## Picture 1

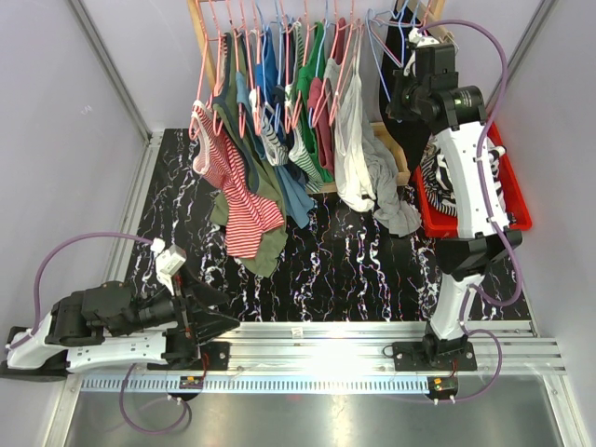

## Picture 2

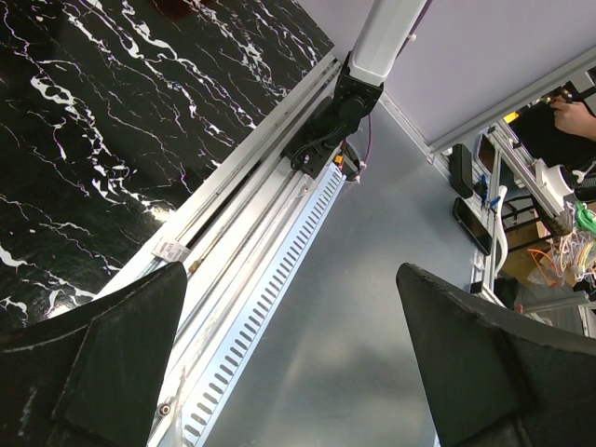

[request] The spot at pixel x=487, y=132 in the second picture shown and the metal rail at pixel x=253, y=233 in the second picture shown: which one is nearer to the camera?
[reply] the metal rail at pixel x=253, y=233 in the second picture shown
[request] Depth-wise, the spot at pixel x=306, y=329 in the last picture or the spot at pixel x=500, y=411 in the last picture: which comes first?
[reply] the spot at pixel x=500, y=411 in the last picture
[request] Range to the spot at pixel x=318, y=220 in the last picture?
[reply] approximately 0.566 m
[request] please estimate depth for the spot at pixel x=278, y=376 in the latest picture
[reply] approximately 0.428 m
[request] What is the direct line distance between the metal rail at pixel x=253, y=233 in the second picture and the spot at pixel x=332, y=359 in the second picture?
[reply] approximately 0.200 m
